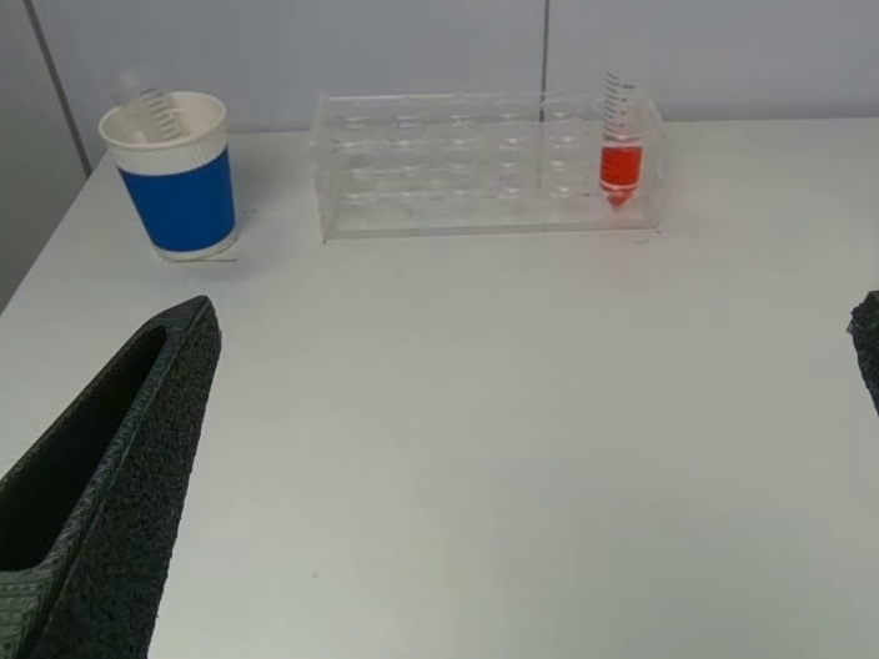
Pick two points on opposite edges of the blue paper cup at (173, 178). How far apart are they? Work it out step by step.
Real size ~ 6.5 cm
Edges: (128, 191), (228, 164)
Size in the image = sqrt((228 - 128)**2 + (191 - 164)**2) = 104 px
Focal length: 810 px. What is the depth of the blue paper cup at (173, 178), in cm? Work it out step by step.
Distance from the camera = focal length * real size / size in the image = 810 * 6.5 / 104 = 50.6 cm
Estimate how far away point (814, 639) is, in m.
0.334
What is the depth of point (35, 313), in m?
0.504
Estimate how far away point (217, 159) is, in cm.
51.0
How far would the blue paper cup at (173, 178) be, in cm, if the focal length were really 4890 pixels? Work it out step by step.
Distance from the camera = focal length * real size / size in the image = 4890 * 6.5 / 104 = 305.6 cm
